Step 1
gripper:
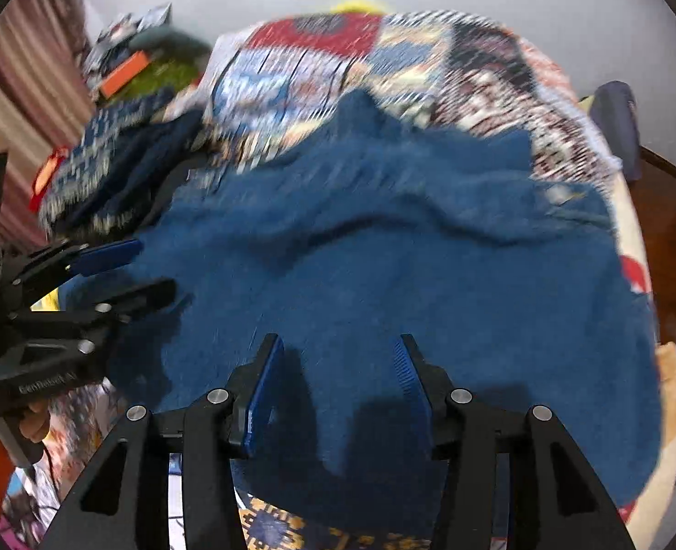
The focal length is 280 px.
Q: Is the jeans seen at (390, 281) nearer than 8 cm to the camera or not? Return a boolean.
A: False
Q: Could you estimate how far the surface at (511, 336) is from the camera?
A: 13.0 cm.
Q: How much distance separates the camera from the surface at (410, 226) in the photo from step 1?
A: 16.2 cm.
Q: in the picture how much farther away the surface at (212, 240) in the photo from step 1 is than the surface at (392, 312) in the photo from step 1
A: 3.2 cm.
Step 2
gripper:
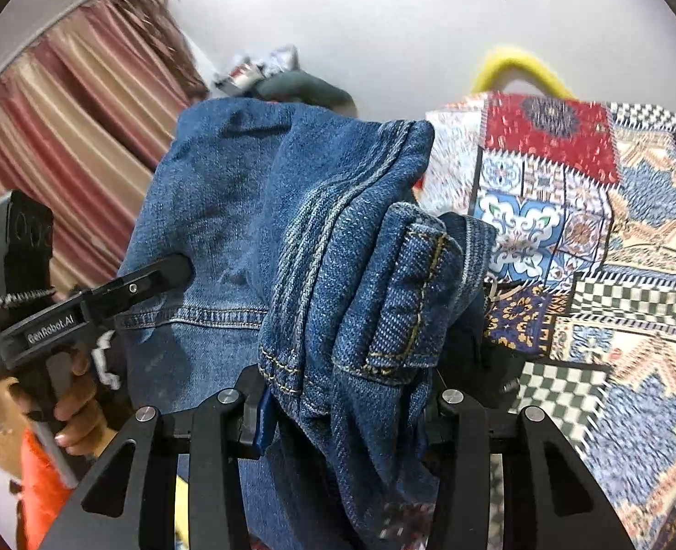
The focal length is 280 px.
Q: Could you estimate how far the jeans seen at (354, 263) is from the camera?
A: 8.4 cm.
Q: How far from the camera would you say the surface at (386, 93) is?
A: 114.3 cm.
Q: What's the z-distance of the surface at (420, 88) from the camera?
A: 103.1 cm.
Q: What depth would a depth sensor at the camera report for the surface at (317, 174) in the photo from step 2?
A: 11.9 cm.
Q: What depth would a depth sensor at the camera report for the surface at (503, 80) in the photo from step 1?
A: 26.1 cm.
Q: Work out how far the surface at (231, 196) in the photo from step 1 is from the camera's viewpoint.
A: 19.7 cm.
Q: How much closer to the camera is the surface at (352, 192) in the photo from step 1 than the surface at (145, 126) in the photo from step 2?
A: 98.0 cm.
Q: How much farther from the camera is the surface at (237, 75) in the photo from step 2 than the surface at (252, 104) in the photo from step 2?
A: 97.5 cm.
